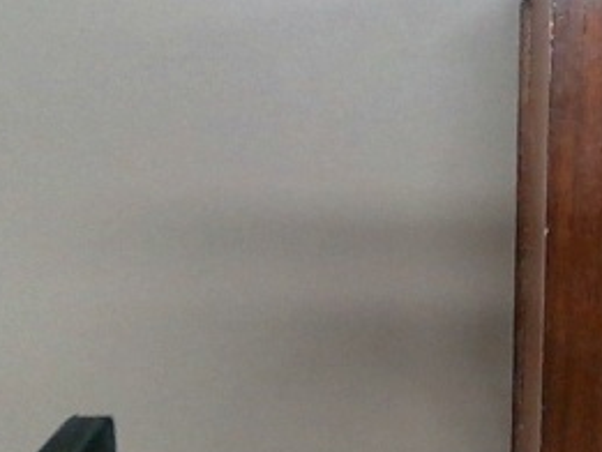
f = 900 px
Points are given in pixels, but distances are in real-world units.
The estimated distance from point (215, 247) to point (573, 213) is 30.4 cm.
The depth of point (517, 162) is 57.1 cm.
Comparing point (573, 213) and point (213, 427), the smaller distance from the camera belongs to point (573, 213).
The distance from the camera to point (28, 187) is 63.2 cm.
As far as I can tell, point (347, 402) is 63.1 cm from the camera.
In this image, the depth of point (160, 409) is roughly 65.4 cm.
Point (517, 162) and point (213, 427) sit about 27.8 cm from each other.
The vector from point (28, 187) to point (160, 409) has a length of 17.6 cm.
